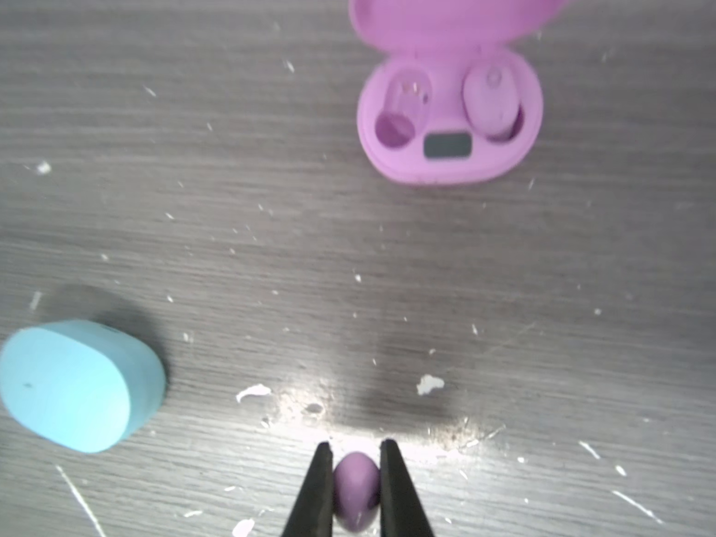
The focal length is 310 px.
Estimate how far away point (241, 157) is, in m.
0.128
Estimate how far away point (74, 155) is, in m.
0.137
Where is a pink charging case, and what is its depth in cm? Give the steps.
Location: (451, 120)
Edge pixels: (361, 92), (541, 92)
Size in the image = 541 - 361 = 180 px
True size ≈ 5.6 cm
Distance = focal length * true size / size in the image = 310 * 5.6 / 180 = 9.6 cm
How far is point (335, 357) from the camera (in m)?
0.129
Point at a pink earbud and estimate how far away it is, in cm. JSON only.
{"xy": [356, 487], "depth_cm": 8.5}
